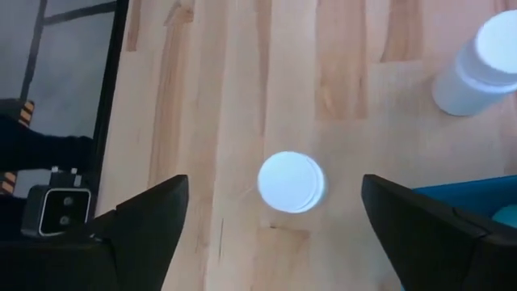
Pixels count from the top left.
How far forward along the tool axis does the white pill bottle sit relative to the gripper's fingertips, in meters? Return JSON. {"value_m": 0.056}
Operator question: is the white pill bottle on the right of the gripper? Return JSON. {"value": true}
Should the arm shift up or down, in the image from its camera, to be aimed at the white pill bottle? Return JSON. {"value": "up"}
